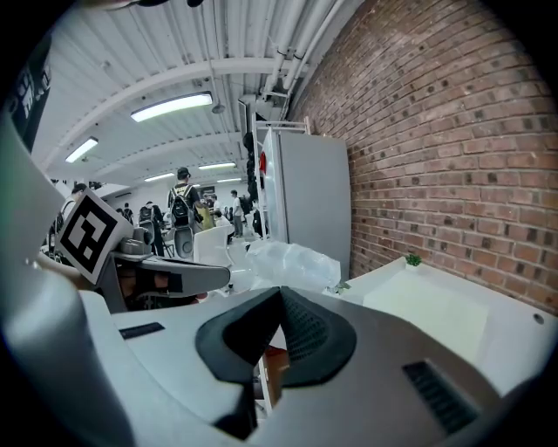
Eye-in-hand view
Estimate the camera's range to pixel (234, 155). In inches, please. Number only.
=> 144.0
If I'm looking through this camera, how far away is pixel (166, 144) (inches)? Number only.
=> 99.0
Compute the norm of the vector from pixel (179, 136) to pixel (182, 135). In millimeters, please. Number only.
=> 104
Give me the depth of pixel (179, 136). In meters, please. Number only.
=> 2.482
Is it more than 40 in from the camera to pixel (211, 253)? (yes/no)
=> Yes
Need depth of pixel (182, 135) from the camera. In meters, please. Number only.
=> 2.494
